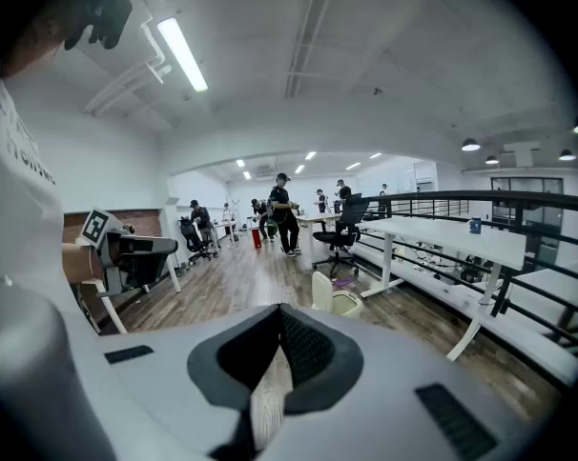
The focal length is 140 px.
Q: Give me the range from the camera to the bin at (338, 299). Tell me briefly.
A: 0.89 m, roughly.
